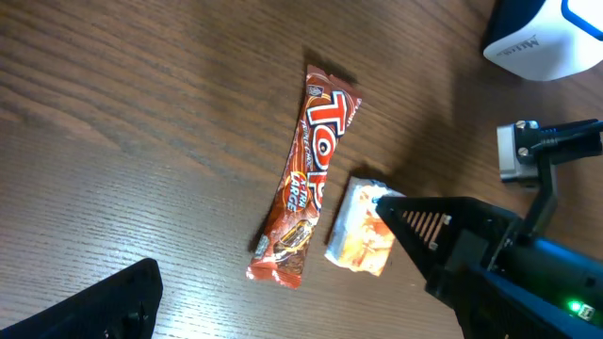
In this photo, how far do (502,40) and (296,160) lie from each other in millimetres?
214

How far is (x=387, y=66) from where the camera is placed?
0.270 m

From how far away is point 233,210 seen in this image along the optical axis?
248 mm

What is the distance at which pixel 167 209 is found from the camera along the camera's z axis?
0.767 feet

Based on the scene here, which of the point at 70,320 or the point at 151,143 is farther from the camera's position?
the point at 151,143

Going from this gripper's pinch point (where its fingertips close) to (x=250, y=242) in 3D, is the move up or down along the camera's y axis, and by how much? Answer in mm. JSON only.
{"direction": "down", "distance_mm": 27}

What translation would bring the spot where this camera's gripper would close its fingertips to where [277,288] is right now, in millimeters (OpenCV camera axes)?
(-22, 70, 173)

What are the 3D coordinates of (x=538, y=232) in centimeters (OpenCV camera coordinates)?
(14.2, 3.7, 18.3)

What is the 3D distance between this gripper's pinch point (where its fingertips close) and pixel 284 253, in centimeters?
15.0

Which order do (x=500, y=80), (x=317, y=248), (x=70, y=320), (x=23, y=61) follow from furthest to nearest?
(x=500, y=80) → (x=317, y=248) → (x=23, y=61) → (x=70, y=320)

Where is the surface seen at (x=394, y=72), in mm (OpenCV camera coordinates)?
(81, -87, 272)

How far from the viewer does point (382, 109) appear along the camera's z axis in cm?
27.4

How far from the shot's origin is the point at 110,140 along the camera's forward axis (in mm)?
216

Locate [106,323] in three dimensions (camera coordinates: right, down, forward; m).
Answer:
(-0.048, 0.038, 0.074)

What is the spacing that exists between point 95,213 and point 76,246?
2.7cm

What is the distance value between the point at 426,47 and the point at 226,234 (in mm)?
242

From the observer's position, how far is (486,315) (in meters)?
0.079

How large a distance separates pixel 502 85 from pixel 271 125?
24.2 centimetres

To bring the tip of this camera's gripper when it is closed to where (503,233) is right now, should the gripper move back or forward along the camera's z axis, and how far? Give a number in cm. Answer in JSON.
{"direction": "forward", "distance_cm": 7.3}

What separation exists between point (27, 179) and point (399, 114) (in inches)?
11.46

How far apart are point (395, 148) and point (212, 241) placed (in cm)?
18.0

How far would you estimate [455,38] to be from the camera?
285 mm

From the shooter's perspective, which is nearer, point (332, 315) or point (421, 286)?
point (332, 315)

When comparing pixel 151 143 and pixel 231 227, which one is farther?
pixel 231 227

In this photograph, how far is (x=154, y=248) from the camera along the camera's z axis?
0.770 ft

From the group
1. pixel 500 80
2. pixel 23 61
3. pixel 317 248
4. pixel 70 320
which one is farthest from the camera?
pixel 500 80

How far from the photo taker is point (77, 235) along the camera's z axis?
0.717ft
